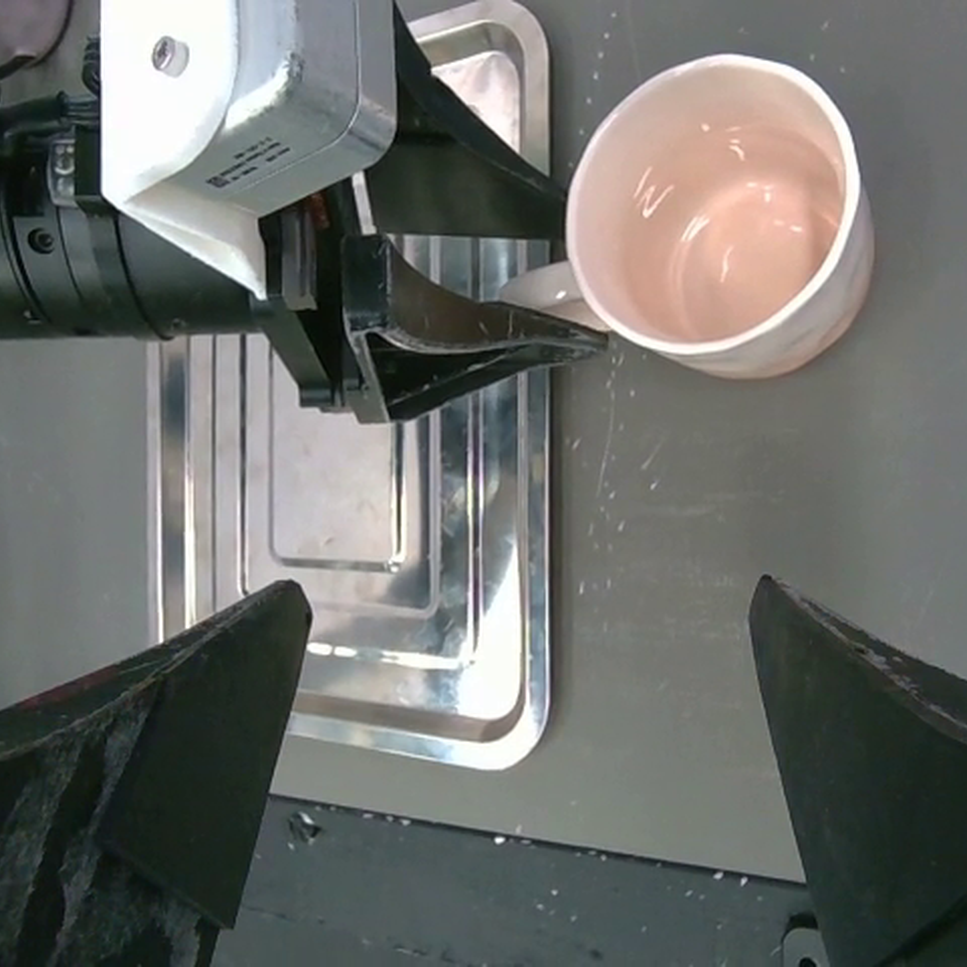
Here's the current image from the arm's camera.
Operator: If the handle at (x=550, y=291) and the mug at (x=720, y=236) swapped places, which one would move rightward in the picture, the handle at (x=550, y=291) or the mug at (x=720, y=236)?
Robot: the handle
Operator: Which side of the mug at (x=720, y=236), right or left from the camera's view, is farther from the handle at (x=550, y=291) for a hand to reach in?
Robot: right
